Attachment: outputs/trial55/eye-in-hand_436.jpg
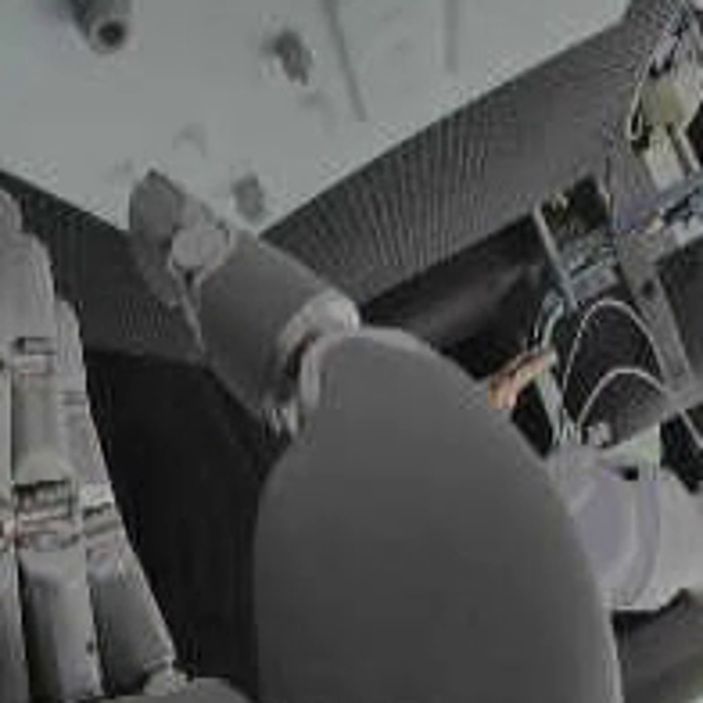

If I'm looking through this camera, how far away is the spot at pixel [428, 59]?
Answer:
Roughly 280 mm
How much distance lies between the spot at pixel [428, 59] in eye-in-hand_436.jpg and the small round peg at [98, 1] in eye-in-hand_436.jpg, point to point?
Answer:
Roughly 201 mm
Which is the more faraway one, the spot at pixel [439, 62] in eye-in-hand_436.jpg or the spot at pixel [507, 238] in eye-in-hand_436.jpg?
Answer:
The spot at pixel [507, 238] in eye-in-hand_436.jpg
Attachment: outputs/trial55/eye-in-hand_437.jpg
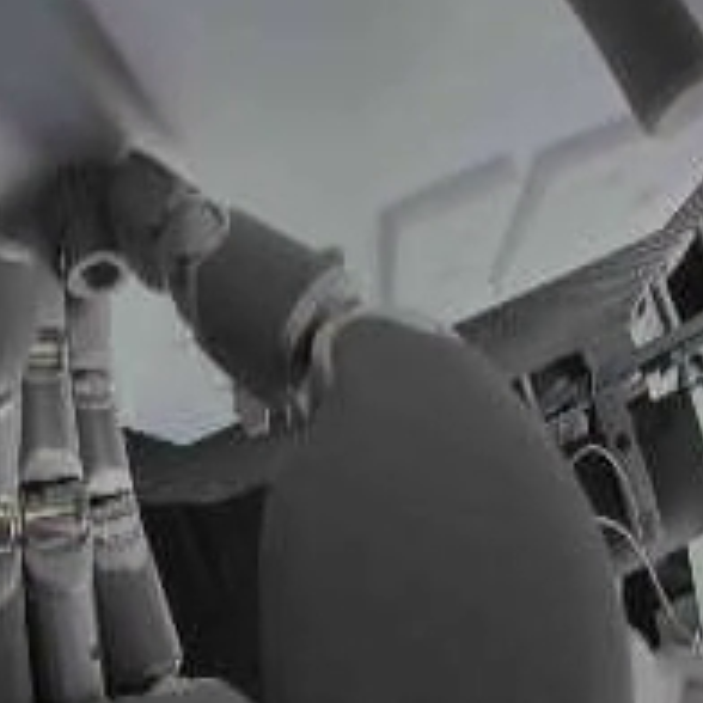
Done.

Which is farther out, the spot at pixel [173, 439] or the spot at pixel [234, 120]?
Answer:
The spot at pixel [173, 439]
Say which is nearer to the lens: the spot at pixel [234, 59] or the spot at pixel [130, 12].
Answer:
The spot at pixel [130, 12]
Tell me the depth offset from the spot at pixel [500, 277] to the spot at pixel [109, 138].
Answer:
Roughly -183 mm
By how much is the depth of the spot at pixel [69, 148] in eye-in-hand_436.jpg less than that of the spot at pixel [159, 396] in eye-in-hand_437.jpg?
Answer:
39 mm
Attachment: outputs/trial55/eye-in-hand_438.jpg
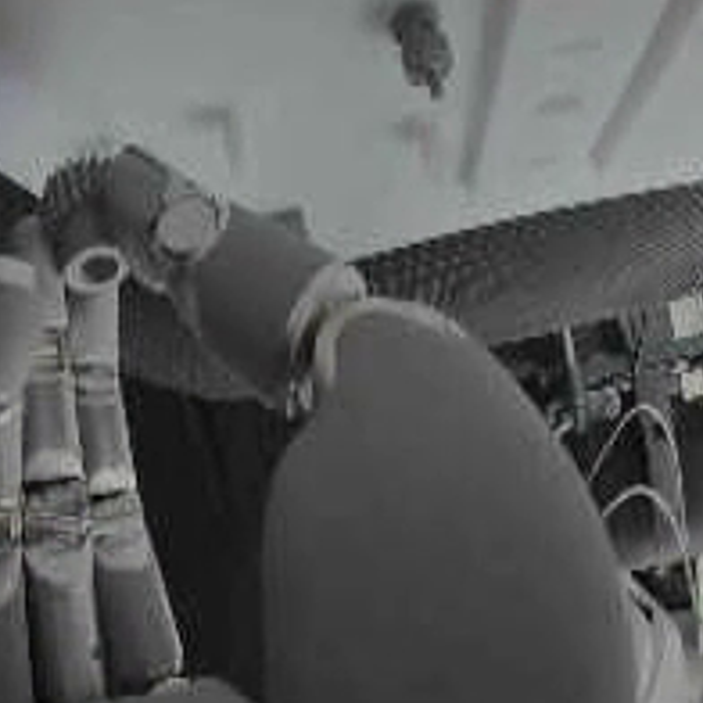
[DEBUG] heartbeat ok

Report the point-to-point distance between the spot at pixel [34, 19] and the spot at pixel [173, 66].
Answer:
Roughly 41 mm
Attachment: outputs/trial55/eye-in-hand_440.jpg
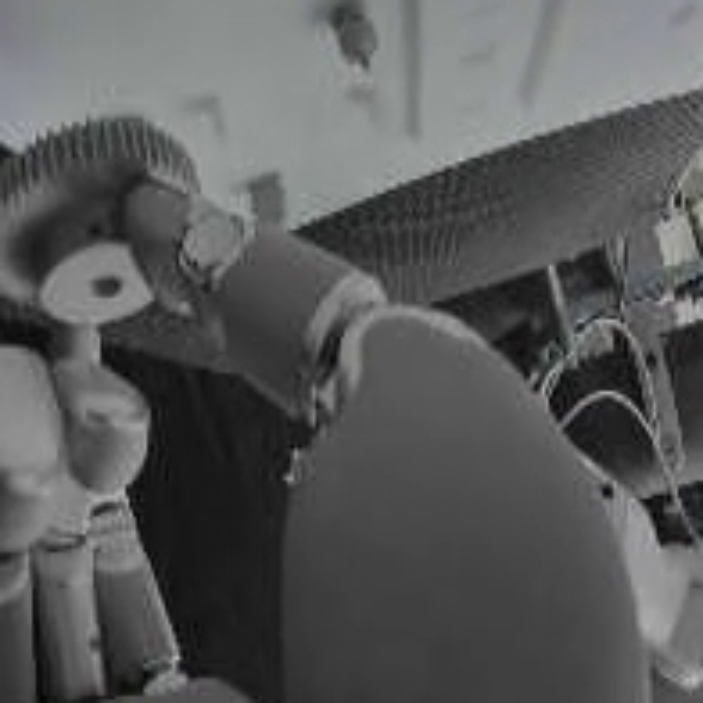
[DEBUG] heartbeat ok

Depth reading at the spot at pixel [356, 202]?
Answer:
Roughly 332 mm
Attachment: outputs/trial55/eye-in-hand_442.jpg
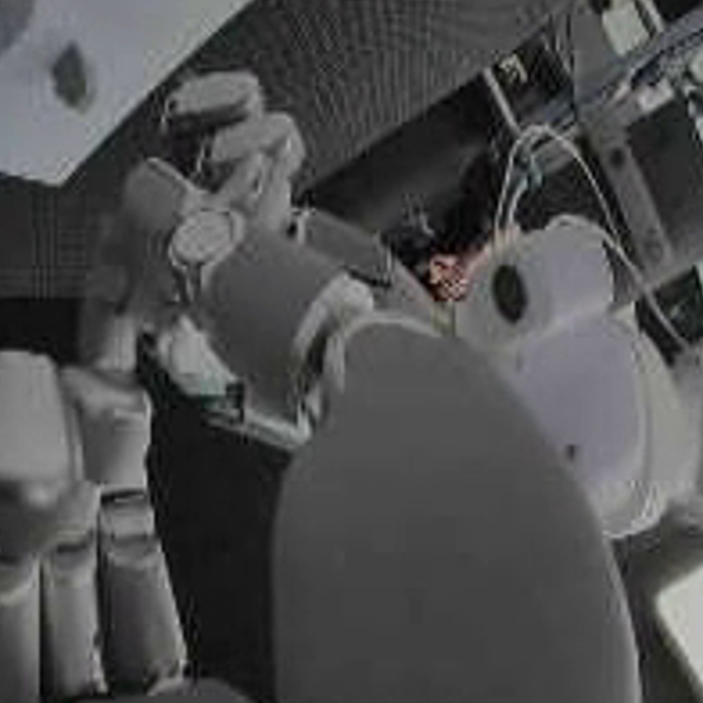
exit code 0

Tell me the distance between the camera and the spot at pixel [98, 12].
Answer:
Roughly 186 mm
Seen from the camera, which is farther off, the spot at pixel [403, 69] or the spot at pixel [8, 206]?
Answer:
The spot at pixel [403, 69]
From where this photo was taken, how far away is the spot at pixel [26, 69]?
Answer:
Roughly 181 mm
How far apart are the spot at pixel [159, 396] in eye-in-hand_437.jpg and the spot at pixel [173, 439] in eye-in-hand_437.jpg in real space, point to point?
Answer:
Roughly 91 mm
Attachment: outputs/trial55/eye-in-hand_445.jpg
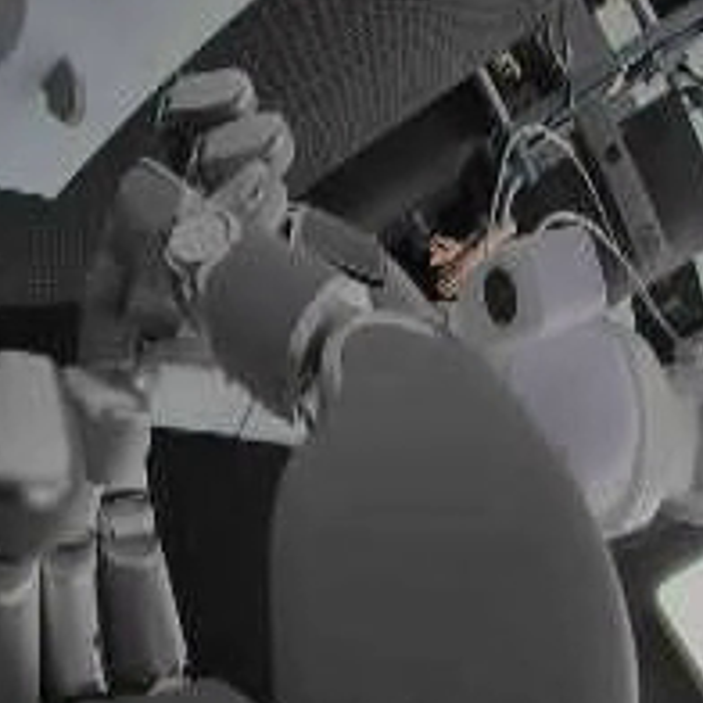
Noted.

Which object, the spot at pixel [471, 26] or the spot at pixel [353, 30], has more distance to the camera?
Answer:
The spot at pixel [471, 26]
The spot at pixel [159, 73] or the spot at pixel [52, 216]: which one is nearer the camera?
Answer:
The spot at pixel [159, 73]
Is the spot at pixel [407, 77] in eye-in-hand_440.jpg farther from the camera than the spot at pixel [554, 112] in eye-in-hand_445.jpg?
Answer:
Nope
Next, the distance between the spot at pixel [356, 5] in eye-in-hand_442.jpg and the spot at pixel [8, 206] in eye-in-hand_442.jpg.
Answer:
Roughly 272 mm
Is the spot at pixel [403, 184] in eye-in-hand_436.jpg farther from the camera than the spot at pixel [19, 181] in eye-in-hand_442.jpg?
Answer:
Yep
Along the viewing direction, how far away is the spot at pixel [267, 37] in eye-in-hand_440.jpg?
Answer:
Roughly 167 mm
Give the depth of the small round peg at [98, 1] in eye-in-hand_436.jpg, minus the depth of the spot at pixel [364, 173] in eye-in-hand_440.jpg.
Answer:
-160 mm
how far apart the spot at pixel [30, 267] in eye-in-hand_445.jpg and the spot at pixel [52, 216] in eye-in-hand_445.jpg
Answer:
Roughly 69 mm
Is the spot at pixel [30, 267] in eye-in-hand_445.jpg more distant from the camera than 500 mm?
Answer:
Nope
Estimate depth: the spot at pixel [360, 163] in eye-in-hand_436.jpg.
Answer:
Roughly 368 mm
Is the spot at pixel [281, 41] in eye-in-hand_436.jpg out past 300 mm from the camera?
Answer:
Nope
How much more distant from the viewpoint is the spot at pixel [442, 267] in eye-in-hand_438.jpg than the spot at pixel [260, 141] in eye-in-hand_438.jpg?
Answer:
Roughly 177 mm
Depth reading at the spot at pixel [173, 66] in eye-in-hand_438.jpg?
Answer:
Roughly 122 mm
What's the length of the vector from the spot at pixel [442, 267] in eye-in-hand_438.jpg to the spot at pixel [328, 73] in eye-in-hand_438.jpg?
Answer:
Roughly 211 mm
